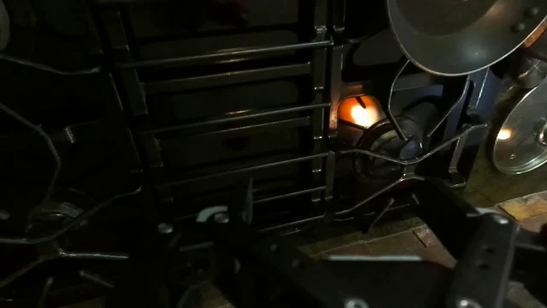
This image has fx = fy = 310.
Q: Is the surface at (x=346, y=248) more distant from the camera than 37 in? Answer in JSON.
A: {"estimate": false}
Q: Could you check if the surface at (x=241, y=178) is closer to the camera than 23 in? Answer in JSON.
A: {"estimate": true}
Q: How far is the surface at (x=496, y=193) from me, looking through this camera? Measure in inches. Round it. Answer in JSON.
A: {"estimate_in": 24}
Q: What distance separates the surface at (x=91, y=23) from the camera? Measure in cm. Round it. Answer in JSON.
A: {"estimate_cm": 27}
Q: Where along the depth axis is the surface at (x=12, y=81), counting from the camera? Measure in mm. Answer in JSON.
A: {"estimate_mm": 286}
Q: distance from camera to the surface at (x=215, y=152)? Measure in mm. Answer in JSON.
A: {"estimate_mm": 378}
